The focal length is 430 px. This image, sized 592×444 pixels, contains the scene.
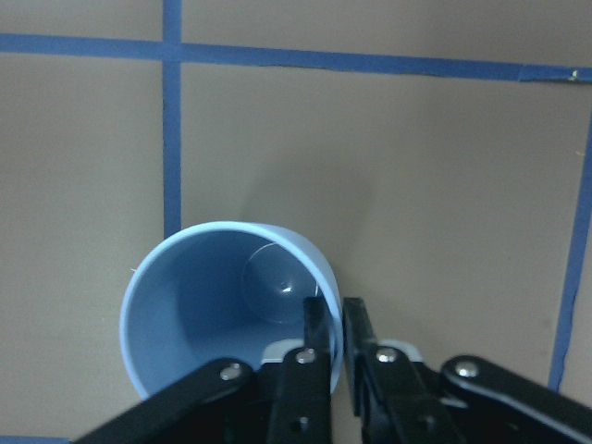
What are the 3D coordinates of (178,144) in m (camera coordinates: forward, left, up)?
(0.240, 0.070, 0.042)

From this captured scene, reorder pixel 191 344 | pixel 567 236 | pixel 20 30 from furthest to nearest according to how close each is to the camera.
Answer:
pixel 567 236, pixel 20 30, pixel 191 344

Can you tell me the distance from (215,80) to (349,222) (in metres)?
0.108

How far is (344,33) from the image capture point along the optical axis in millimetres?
233

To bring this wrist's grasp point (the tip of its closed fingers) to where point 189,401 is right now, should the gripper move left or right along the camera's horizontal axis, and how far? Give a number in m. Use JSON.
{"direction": "left", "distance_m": 0.038}

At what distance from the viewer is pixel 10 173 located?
24.0 cm

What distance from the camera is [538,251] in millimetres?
256

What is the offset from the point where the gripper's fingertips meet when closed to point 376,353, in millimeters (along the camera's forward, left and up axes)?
(-43, -8, 3)

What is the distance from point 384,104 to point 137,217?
0.502 ft

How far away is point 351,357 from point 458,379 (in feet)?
0.117

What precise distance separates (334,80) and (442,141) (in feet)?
0.229

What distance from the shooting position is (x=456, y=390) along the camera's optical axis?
100 mm

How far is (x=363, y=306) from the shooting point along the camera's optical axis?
16.0 centimetres

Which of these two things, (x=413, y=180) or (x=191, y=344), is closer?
(x=191, y=344)

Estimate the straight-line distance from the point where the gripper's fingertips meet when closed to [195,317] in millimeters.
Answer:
76

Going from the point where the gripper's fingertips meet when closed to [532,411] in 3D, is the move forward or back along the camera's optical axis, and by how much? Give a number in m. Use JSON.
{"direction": "back", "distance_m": 0.064}

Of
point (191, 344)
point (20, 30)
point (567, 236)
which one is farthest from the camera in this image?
point (567, 236)

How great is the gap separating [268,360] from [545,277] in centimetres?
20.8

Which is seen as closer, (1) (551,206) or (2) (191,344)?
(2) (191,344)

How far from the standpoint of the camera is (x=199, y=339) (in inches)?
7.81

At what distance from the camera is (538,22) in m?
0.235

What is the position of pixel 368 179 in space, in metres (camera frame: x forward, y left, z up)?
(0.246, -0.037, 0.023)

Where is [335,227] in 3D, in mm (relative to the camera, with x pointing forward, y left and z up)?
(250, -18, -4)

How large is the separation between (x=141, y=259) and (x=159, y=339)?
85 millimetres

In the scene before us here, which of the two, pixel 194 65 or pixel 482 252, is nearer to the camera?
pixel 194 65

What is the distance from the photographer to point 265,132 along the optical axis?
240mm

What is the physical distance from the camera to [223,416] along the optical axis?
8.3cm
